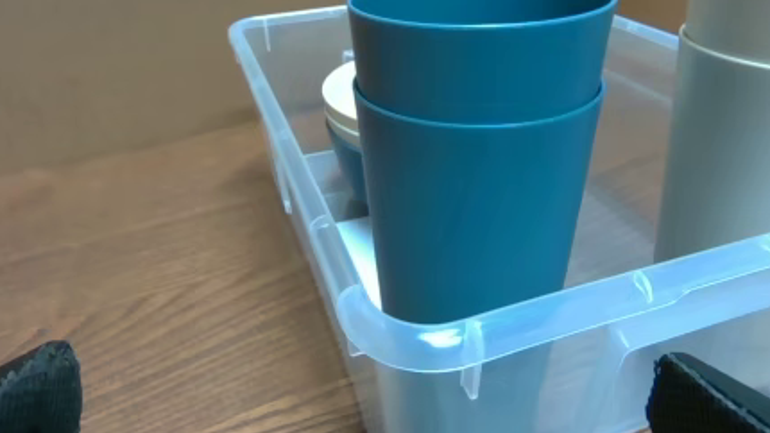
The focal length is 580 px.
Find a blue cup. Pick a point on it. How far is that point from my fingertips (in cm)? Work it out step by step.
Where the fingertips would meet: at (363, 372), depth ~ 9.5 cm
Blue cup: at (477, 40), depth ~ 16.2 cm
Ahead = object depth - fingertip depth = 16.2 - 9.5 = 6.7 cm
Right of the fingertips ~ 3.1 cm
Down from the fingertips ~ -6.9 cm
Straight-line distance = sqrt(ahead**2 + right**2 + down**2) = sqrt(6.7**2 + 3.1**2 + (-6.9)**2) = 10.1 cm
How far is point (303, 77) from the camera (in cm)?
49.0
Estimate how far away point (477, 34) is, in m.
0.161
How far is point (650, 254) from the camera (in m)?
0.390
